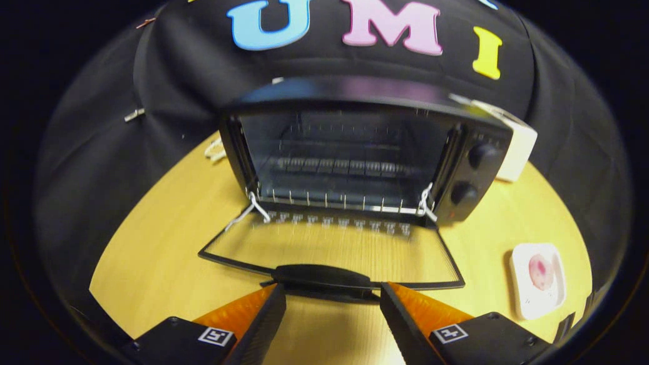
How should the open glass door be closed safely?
Grasp the door by its black handle and swing it gently upward until it shuts.
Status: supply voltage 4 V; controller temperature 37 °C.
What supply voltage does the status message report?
The reported supply voltage is 4 V.
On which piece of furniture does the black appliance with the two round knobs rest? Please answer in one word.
Table
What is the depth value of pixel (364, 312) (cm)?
Approx. 17.7 centimetres.
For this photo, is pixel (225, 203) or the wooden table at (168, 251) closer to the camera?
The wooden table at (168, 251).
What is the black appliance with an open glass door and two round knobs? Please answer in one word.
Oven
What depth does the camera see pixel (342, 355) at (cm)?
Approx. 13.2 centimetres.
